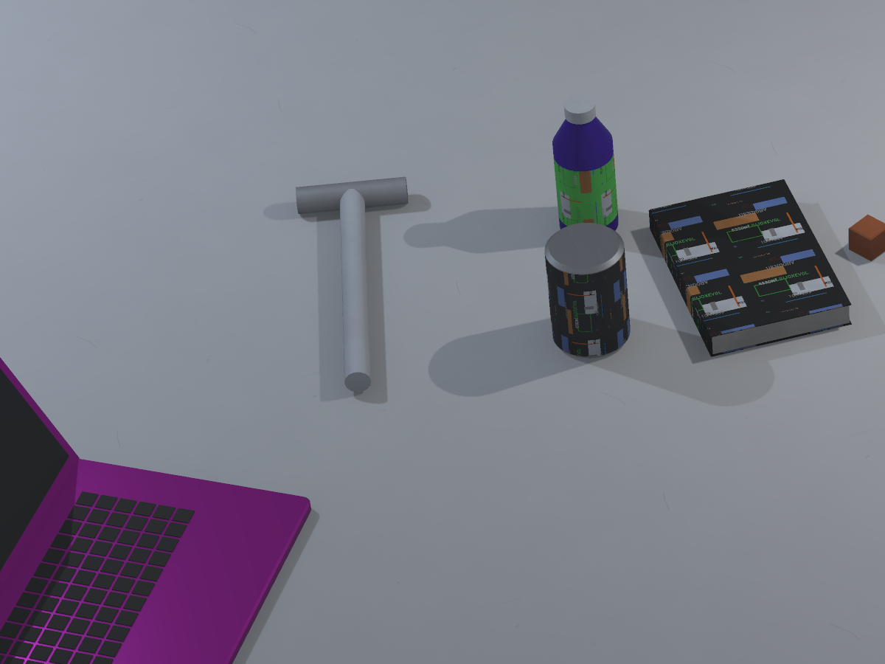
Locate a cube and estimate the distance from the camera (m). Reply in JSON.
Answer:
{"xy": [867, 237], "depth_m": 3.287}

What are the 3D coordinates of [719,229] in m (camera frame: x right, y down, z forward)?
(0.267, -0.099, 3.322)

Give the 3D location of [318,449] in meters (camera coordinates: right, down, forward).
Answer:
(-0.114, 0.108, 3.170)

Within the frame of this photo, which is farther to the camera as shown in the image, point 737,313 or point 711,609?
point 737,313

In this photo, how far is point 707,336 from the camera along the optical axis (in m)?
3.212

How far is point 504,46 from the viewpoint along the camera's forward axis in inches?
142.68

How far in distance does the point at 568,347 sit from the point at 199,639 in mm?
483

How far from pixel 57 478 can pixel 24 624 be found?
179 millimetres

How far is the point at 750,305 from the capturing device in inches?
127.23

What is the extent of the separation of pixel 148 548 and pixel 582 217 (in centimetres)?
57.1

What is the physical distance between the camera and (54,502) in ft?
10.268

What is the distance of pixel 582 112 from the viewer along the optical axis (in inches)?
129.15

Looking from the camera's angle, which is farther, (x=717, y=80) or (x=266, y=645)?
(x=717, y=80)

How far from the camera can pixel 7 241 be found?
3448 millimetres

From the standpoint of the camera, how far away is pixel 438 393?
3214 millimetres

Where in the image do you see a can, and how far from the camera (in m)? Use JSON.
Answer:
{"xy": [588, 290], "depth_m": 3.174}

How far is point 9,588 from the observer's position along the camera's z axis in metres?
3.049

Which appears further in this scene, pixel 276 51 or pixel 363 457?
pixel 276 51

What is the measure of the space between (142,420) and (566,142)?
0.486 metres
